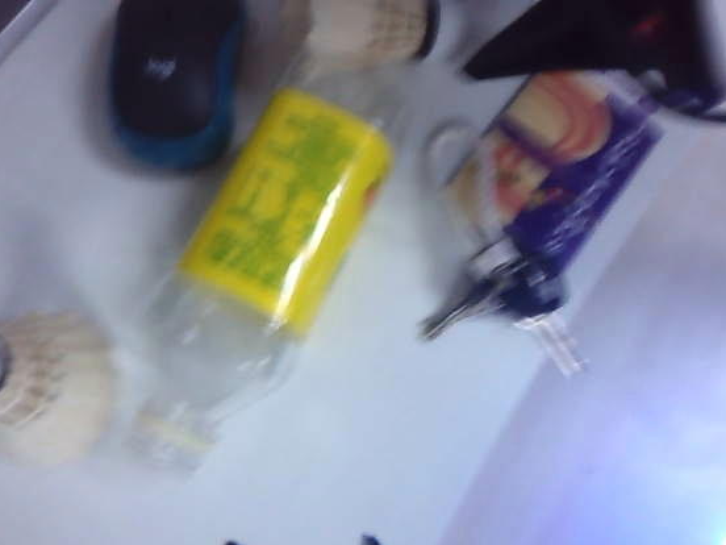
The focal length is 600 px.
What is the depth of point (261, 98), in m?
0.293
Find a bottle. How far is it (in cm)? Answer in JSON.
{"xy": [237, 306], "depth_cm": 21.6}
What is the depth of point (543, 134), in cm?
29.4
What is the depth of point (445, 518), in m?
0.263
